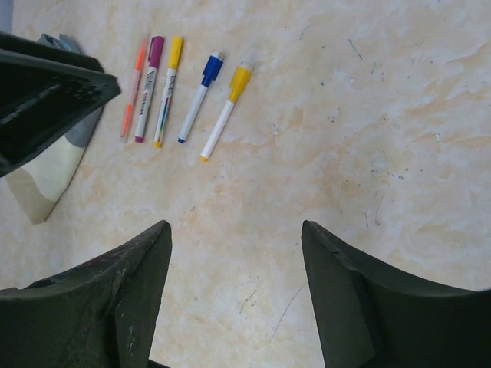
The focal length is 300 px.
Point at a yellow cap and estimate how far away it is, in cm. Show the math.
Position in the image: (176, 46)
Endpoints: (172, 68), (178, 36)
Size in pixels = √((178 - 172)² + (68 - 36)²) = 33 px
Real size ≈ 4.0 cm
Distance = focal length · real size / size in pixels = 300 · 4.0 / 33 = 36.4 cm
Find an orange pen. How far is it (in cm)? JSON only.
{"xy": [128, 115], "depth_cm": 41.2}
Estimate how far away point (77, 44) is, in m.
0.508
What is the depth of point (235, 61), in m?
0.330
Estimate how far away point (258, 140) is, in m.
0.307
